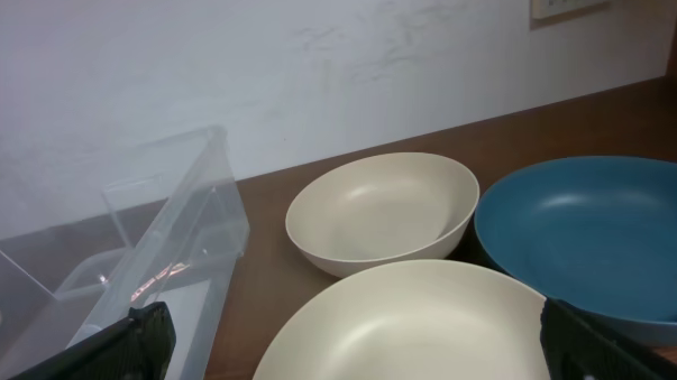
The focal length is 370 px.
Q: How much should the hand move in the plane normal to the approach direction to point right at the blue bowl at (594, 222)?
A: Right: 0.230 m; down: 0.099 m
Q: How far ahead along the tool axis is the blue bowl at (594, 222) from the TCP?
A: Around 0.225 m
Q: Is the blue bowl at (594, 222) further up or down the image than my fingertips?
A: Up
